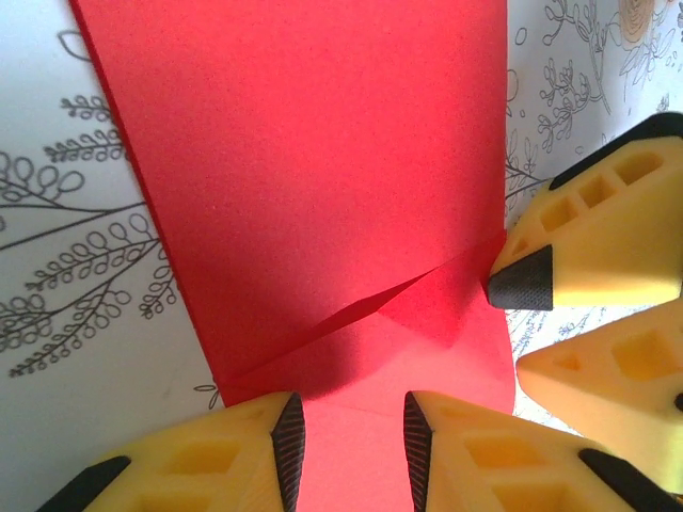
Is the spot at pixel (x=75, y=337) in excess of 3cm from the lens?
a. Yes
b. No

a. Yes

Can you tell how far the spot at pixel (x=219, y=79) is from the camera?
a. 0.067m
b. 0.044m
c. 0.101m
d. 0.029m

a. 0.067m

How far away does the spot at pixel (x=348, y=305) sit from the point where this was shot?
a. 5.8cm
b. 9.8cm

b. 9.8cm

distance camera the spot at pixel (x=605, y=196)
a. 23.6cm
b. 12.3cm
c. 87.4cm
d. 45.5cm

b. 12.3cm

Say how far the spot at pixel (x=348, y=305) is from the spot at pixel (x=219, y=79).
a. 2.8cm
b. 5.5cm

b. 5.5cm

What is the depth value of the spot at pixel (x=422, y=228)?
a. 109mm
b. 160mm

a. 109mm

